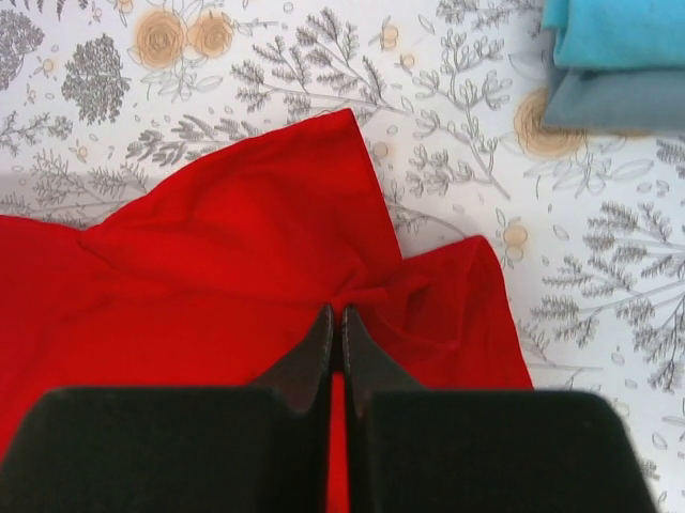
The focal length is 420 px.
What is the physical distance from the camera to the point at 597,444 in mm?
31

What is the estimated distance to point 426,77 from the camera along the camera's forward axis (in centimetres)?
24.8

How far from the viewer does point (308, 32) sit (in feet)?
0.864

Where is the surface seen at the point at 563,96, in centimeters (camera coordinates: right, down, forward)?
(10.9, -8.1, 20.5)

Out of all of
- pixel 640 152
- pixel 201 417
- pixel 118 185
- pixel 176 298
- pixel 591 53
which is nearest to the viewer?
pixel 201 417

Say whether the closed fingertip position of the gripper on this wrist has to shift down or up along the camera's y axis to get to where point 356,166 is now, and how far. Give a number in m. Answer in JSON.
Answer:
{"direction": "up", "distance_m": 0.075}

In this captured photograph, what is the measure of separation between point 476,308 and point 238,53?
221 mm

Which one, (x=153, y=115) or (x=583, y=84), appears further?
(x=153, y=115)

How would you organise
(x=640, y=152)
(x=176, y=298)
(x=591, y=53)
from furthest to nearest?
(x=176, y=298) → (x=640, y=152) → (x=591, y=53)

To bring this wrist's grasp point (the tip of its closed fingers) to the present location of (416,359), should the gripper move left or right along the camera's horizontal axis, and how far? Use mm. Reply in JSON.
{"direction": "right", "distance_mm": 39}

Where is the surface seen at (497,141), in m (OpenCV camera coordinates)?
(0.088, -0.069, 0.240)

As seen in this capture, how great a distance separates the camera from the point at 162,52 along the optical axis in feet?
0.949

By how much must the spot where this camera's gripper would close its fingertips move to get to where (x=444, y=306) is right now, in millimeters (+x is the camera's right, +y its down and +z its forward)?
(57, 5, 80)

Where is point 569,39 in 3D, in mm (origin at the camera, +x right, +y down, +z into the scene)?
(99, -97, 182)

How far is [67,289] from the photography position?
300mm

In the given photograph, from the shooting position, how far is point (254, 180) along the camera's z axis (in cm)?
24.8

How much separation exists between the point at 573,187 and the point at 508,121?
52 mm

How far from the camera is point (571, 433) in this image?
0.031 metres

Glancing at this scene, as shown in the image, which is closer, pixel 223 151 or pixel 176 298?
pixel 223 151

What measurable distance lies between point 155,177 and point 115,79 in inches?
3.10

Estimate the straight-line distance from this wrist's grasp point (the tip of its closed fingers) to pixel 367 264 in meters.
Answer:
0.092

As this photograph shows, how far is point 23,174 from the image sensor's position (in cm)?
32.5

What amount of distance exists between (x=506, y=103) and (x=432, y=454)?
247mm

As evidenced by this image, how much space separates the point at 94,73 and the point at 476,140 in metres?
0.274

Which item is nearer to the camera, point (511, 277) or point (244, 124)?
point (511, 277)

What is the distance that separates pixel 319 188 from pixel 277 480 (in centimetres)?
21.6

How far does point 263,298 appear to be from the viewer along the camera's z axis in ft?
0.819
